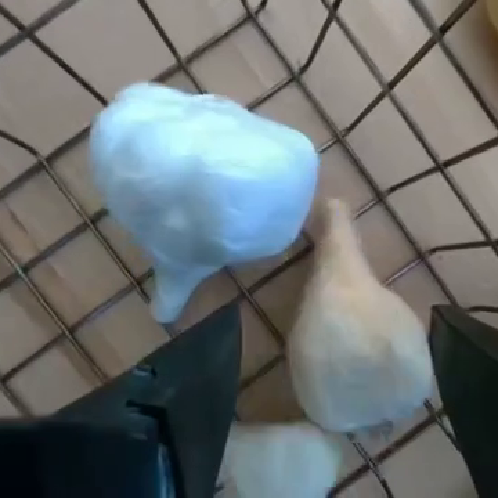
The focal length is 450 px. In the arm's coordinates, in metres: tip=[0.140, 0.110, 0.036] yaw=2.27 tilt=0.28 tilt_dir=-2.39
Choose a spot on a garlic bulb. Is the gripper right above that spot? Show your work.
Garlic bulb: at (201, 187)
Where the gripper would land: (339, 307)
Offset right in the image ≈ -0.032 m
Offset up in the image ≈ 0.032 m
Image right, in the arm's axes = (cos(yaw), sin(yaw)) = (cos(2.27), sin(2.27)) = (-0.644, 0.765)
Image up, in the arm's axes = (-sin(yaw), cos(yaw)) = (-0.765, -0.644)
Move = offset right × image right + offset up × image up = -0.032 × (-0.644, 0.765) + 0.032 × (-0.765, -0.644) = (-0.004, -0.045) m
Goal = tip + move = (0.140, 0.110) + (-0.004, -0.045) = (0.136, 0.065) m
Length of the move = √((-0.004)² + (-0.045)²) = 0.045 m
Lined up (within 0.02 m)? 0.045 ≥ 0.02, so no
